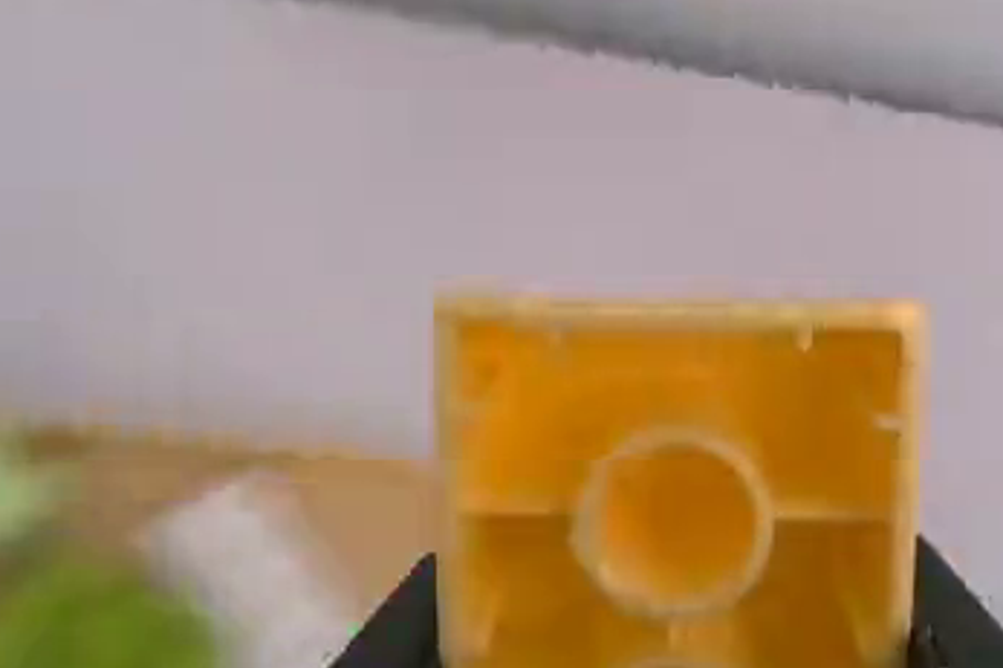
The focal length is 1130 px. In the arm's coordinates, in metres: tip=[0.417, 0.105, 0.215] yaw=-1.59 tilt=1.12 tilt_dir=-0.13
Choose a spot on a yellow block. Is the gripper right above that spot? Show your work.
Yellow block: at (672, 357)
Where the gripper would land: (672, 603)
Error right in the picture ≈ -0.007 m
Error up in the picture ≈ 0.006 m
Picture right, in the arm's axes = (cos(yaw), sin(yaw)) = (cos(-1.59), sin(-1.59)) = (-0.019, -1.000)
Picture up, in the arm's axes = (-sin(yaw), cos(yaw)) = (1.000, -0.019)
Move = error right * picture right + error up * picture up = -0.007 * (-0.019, -1.000) + 0.006 * (1.000, -0.019) = (0.006, 0.007) m
Target = tip + move = (0.417, 0.105) + (0.006, 0.007) = (0.423, 0.112) m
Distance to move = sqrt(0.006^2 + 0.007^2) = 0.009 m
Lined up (within 0.02 m)? 0.009 < 0.02, so yes
